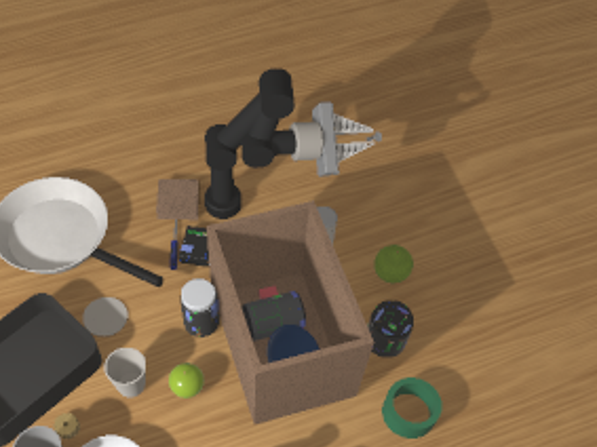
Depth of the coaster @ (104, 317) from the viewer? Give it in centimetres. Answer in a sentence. It's about 145 centimeters away.
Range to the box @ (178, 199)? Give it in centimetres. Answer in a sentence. The box @ (178, 199) sits about 159 centimeters away.
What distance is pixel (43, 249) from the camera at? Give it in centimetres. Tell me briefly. 153 centimeters or so.
